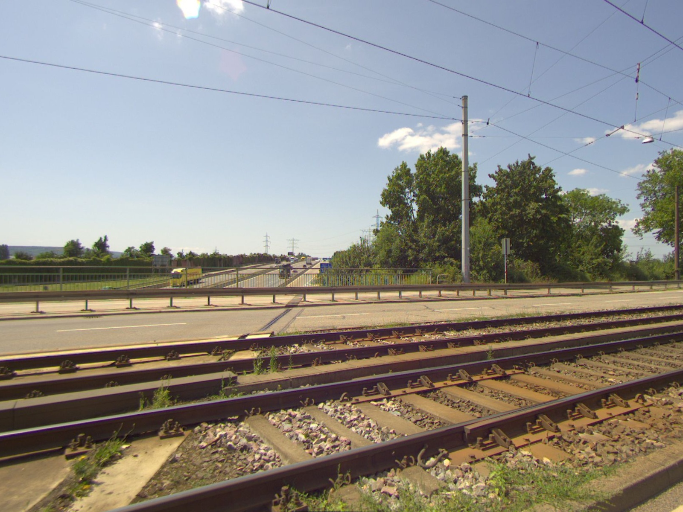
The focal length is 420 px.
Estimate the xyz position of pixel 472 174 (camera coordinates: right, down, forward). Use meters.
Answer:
(10.27, -6.16, 33.28)

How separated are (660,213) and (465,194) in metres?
41.7

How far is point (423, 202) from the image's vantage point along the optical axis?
33001 mm

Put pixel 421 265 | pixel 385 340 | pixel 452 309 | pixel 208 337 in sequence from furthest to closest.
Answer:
pixel 421 265 > pixel 452 309 > pixel 208 337 > pixel 385 340

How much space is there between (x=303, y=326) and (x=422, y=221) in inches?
817

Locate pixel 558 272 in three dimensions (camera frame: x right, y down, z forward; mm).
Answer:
(18350, 1301, 36097)

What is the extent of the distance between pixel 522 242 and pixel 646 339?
27.8 meters

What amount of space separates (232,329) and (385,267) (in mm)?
21101

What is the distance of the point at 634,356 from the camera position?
765cm

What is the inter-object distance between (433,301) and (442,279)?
24.0 feet

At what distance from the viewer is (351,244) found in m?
31.9

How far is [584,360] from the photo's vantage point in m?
6.89

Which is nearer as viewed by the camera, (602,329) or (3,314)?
(602,329)

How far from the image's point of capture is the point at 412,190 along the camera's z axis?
33.7 metres

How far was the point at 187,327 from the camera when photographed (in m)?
10.3

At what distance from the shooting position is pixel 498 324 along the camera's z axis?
10680 millimetres

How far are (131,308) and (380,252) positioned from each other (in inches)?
750

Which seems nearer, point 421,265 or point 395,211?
point 421,265

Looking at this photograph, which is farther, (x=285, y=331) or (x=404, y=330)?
(x=285, y=331)

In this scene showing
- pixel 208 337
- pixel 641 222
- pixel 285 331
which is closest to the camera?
pixel 208 337

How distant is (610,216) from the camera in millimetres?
44253

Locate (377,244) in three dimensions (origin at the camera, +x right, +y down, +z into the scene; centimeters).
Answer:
(273, -86, 3153)

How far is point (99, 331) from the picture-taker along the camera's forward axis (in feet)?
31.7
